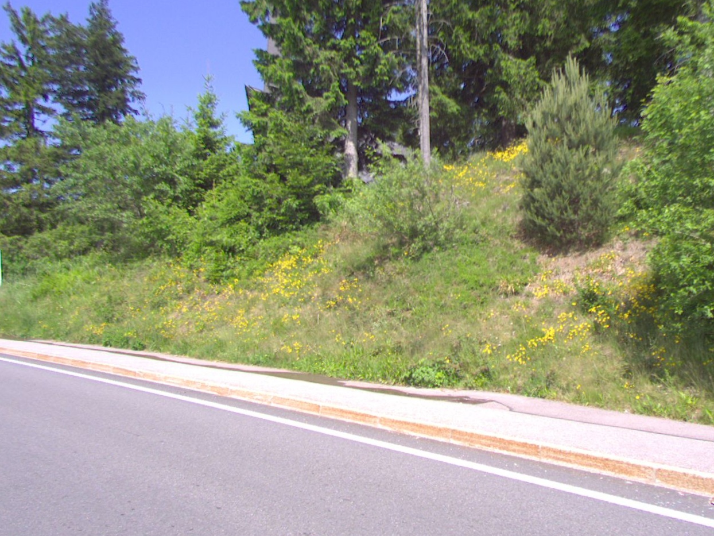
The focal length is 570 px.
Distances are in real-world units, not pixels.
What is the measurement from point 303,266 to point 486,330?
699 centimetres

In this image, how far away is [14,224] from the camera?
43712 millimetres

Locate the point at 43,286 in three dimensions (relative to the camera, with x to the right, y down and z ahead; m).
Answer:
(-12.68, 0.74, 24.78)

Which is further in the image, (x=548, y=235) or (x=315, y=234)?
(x=315, y=234)

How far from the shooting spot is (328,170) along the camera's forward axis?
59.1ft

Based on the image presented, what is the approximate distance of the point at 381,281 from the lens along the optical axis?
13.0 meters

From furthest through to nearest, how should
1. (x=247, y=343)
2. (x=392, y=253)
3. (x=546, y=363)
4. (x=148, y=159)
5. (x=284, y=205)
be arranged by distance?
(x=148, y=159) → (x=284, y=205) → (x=392, y=253) → (x=247, y=343) → (x=546, y=363)

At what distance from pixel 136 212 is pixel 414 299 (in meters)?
17.1

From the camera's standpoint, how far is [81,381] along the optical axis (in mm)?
10622

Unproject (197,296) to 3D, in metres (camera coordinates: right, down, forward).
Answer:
(-4.72, 0.84, 17.69)

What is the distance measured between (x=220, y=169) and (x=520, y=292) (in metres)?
16.4

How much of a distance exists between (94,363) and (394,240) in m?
7.16

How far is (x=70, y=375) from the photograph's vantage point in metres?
11.4

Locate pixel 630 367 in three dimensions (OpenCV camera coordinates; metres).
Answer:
(3.81, 1.35, 7.61)

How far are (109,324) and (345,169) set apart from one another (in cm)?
887

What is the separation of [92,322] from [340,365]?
11.6 m

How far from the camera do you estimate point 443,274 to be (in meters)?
12.4

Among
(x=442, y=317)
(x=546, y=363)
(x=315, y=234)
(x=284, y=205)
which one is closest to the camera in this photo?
(x=546, y=363)

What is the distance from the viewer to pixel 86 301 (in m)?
22.5

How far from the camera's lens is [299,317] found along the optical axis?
13233 millimetres

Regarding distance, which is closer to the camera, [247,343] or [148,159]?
[247,343]

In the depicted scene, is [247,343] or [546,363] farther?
[247,343]

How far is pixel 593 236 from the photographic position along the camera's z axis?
11582 millimetres
